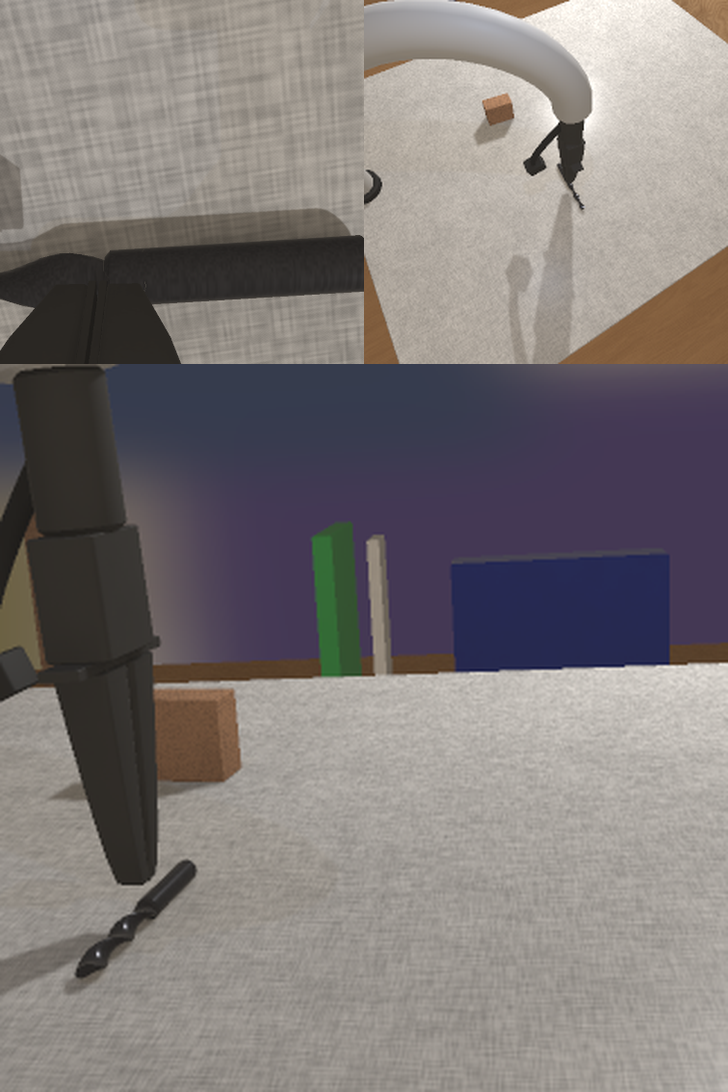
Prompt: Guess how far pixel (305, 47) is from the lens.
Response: Roughly 0.120m

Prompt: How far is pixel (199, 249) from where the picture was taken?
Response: Roughly 0.130m

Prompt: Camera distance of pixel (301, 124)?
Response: Roughly 0.127m

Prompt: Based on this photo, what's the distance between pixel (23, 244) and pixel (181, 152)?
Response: Roughly 0.044m

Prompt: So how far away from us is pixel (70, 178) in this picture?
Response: Roughly 0.128m

